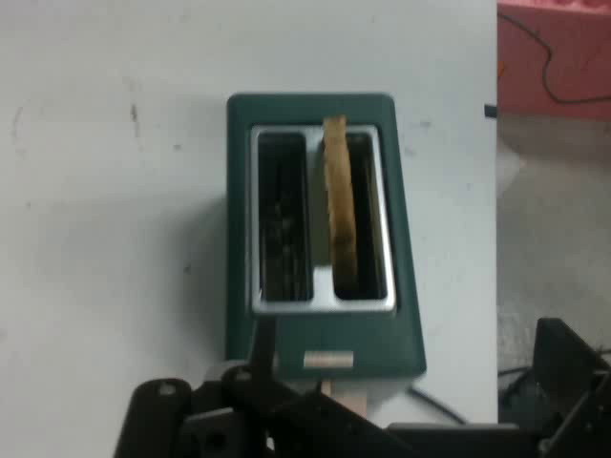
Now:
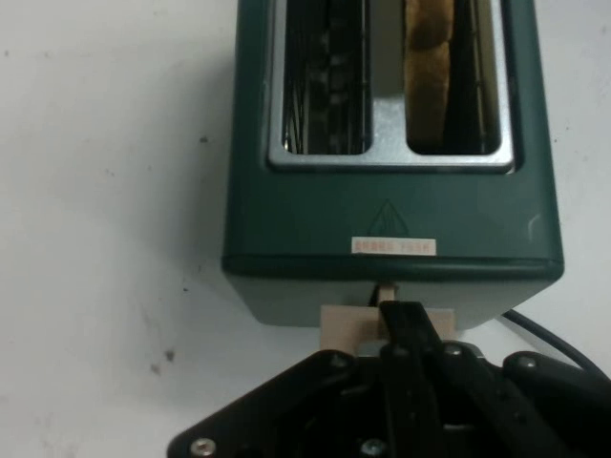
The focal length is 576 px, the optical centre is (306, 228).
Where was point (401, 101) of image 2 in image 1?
[329, 270]
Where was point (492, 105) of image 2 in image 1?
[382, 270]
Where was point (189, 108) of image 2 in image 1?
[175, 243]
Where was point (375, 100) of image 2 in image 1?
[314, 270]
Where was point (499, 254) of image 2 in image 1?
[389, 362]
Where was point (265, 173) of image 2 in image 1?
[249, 317]
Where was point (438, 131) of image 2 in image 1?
[352, 285]
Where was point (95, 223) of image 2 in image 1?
[105, 335]
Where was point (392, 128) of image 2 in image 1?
[325, 287]
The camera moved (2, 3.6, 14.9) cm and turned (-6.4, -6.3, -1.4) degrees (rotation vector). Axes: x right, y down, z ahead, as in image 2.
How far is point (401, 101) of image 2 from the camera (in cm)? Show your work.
Match in image 1: (329, 270)
Lens distortion: small
Corrected for the turn = (329, 270) rotated by (6.4, 6.3, 1.4) degrees = (393, 207)
Disparity in y = 207 - 101 = 106 px
Pixels from centre = 207 - 228 = -21 px
Depth = (focal length * move down - pixels from centre * move ahead) / disparity = (576 * 3.6 - (-21) * 14.9) / 106 = (2073.6 - (-312.9)) / 106 = 2386.5 / 106 = 22.5 cm
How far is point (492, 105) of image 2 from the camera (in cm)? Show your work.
Match in image 1: (382, 270)
Lens distortion: small
Corrected for the turn = (382, 270) rotated by (6.4, 6.3, 1.4) degrees = (447, 208)
Disparity in y = 208 - 105 = 103 px
Pixels from centre = 208 - 228 = -20 px
Depth = (focal length * move down - pixels from centre * move ahead) / disparity = (576 * 3.6 - (-20) * 14.9) / 103 = (2073.6 - (-298)) / 103 = 2371.6 / 103 = 23.0 cm
